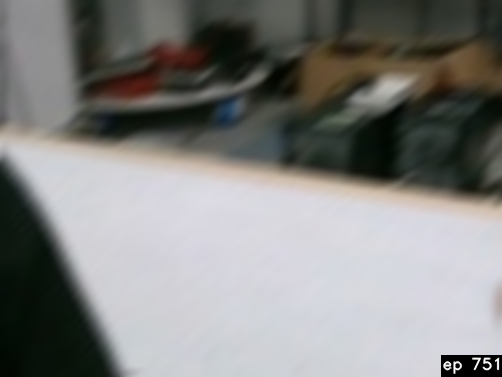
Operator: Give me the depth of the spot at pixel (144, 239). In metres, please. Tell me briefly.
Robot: I'd say 0.45 meters.
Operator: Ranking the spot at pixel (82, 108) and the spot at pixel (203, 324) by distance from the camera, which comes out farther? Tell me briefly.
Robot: The spot at pixel (82, 108) is farther.
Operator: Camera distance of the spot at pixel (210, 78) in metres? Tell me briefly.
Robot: Estimated at 3.05 meters.
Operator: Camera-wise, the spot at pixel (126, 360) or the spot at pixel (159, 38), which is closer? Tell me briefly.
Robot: Looks like the spot at pixel (126, 360).
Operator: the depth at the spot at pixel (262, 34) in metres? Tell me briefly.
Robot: Its depth is about 3.53 meters.
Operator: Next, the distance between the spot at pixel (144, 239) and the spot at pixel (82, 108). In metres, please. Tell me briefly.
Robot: It comes to 2.54 meters.
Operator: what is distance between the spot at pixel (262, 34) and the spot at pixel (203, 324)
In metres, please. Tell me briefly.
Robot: Looks like 3.26 meters.
